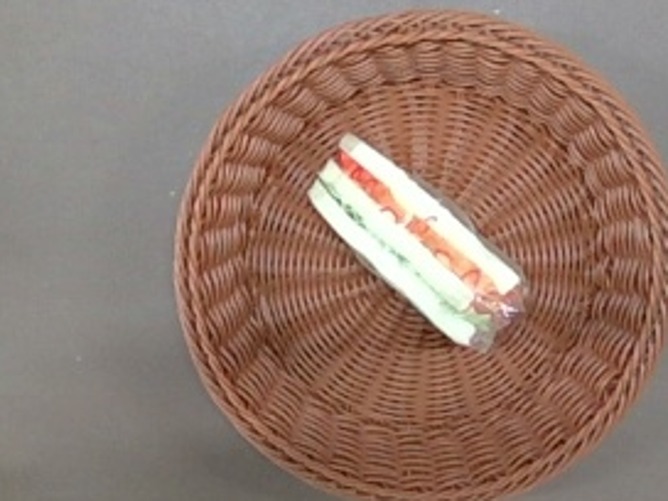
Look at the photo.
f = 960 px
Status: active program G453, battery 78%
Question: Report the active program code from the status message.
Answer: The active program code is G453.

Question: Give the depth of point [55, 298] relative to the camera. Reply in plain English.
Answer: Point [55, 298] is at a depth of 24.3 in.

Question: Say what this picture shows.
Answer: A wrapped sandwich lies in a round, reddish-brown wicker basket on a plain grey surface.

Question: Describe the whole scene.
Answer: A round, reddish-brown woven basket sits on a plain grey surface, seen from above. Inside it is a single sandwich in clear wrapping, lying at an angle, with pale bread and layers of orange-red and green filling. Nothing else is in the basket.

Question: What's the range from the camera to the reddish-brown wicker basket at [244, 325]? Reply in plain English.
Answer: The depth of the reddish-brown wicker basket at [244, 325] is 23.3 in.

